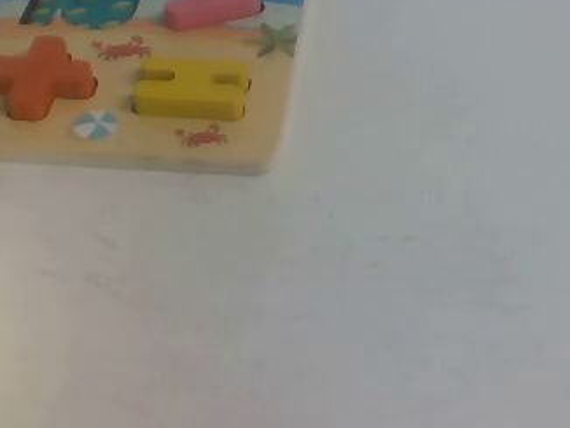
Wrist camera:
- In this picture, how far from the camera is the point at x=56, y=81?
- I'd estimate 0.355 meters.
- Distance of the point at x=256, y=77 from the lens?
- Around 0.359 meters.
- I want to know how far the point at x=563, y=117 is from the camera.
- Close to 0.342 meters.
- What is the distance between the camera and the point at x=100, y=269?
- Maybe 0.308 meters.
- Estimate how far from the lens the point at x=509, y=210 is.
- Estimated at 0.313 meters.
